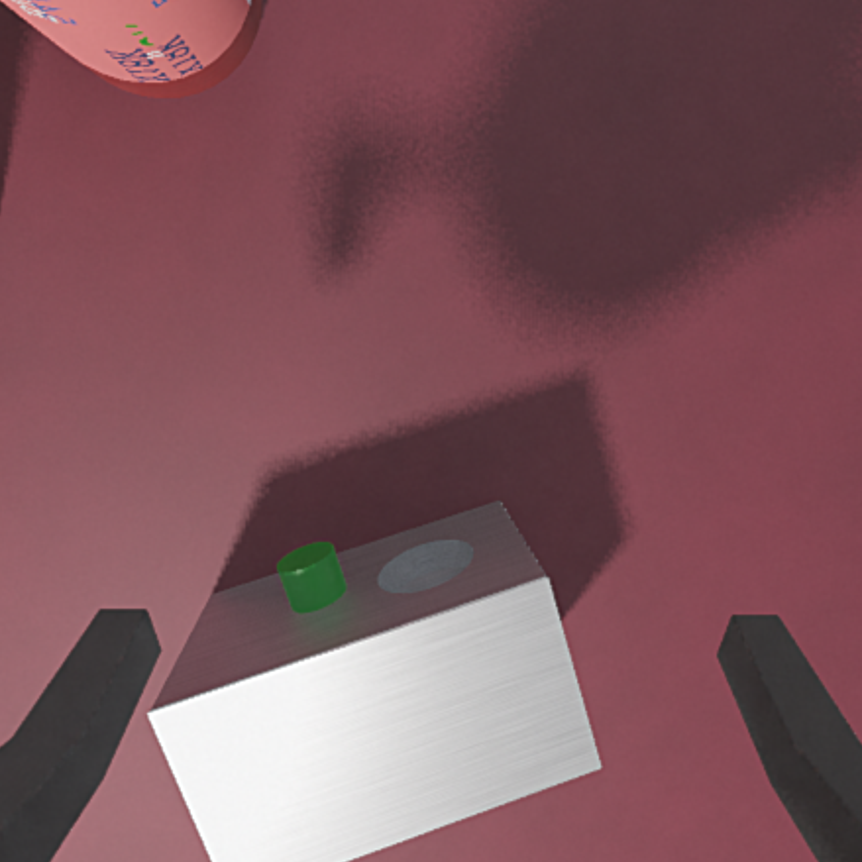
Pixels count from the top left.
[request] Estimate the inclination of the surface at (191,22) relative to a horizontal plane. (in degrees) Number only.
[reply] 90
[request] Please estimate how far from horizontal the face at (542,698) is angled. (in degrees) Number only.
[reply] 0
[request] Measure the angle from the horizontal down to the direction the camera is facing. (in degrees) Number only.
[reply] 76
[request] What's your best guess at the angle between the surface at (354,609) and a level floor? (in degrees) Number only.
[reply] 90
